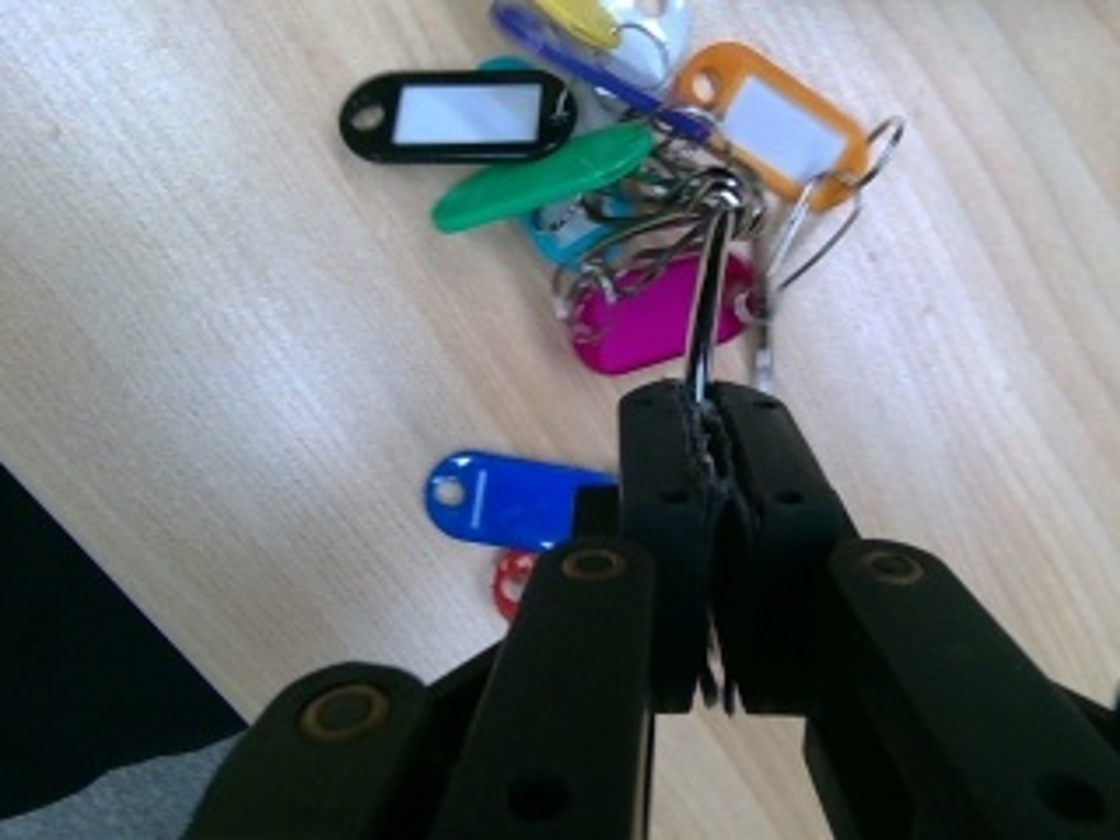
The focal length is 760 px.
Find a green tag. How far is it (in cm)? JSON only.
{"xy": [512, 187], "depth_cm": 15.7}
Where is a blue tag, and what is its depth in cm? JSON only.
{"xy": [495, 498], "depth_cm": 17.9}
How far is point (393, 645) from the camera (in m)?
0.19
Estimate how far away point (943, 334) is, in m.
0.19
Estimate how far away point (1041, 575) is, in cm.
21.8
